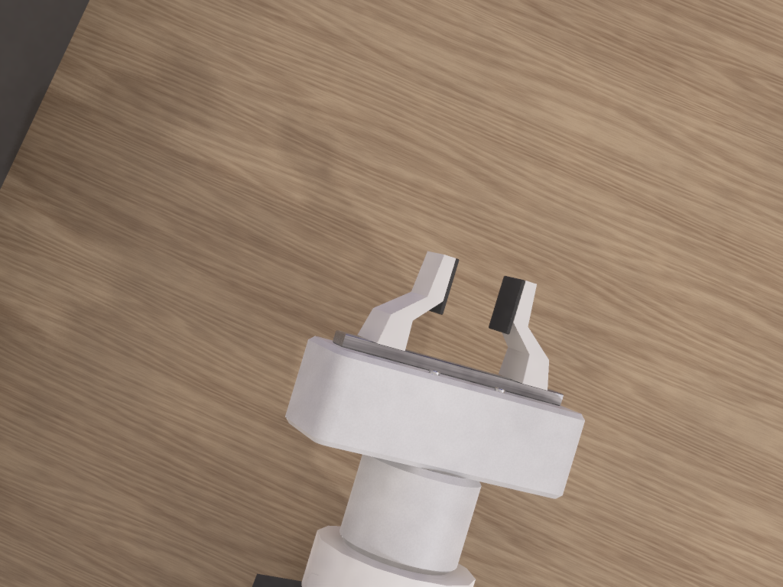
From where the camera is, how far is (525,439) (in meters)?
0.522

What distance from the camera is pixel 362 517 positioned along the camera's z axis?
1.676ft

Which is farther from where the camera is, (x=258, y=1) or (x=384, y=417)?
(x=258, y=1)

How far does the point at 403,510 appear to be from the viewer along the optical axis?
50.3 cm

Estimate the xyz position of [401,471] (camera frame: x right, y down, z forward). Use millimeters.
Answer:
(4, 78, 504)

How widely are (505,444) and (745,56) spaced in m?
0.270

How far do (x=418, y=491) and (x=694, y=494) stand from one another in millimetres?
189

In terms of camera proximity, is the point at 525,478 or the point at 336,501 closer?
the point at 525,478

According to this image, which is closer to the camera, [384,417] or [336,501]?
[384,417]

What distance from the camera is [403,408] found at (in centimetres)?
49.6

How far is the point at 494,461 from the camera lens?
1.695 ft

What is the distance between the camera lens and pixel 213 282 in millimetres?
624

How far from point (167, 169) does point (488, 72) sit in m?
0.183

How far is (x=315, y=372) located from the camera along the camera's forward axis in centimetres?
50.2

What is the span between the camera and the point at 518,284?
530mm

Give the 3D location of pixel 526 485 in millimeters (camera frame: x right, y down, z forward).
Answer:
(61, 87, 525)

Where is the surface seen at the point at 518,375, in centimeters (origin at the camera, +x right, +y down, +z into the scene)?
(5.9, 3.8, 53.6)

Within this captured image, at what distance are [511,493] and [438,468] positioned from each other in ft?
0.398

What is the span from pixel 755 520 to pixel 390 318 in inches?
9.82

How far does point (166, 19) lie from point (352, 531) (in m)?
0.302

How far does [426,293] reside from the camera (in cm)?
51.3
